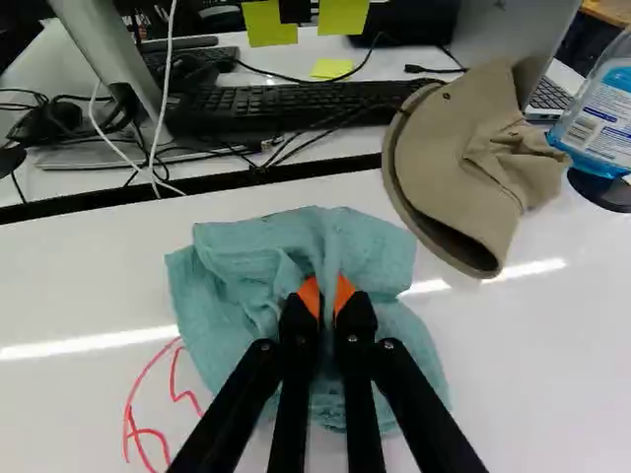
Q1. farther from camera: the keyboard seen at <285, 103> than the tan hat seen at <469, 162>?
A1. yes

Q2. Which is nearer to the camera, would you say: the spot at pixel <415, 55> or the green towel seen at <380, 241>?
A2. green towel seen at <380, 241>

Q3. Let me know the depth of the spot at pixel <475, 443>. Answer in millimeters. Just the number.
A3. 155

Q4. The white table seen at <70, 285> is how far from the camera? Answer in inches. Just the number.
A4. 8.6

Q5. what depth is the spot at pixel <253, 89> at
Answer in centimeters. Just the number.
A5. 38.1

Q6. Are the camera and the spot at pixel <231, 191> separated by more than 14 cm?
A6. yes

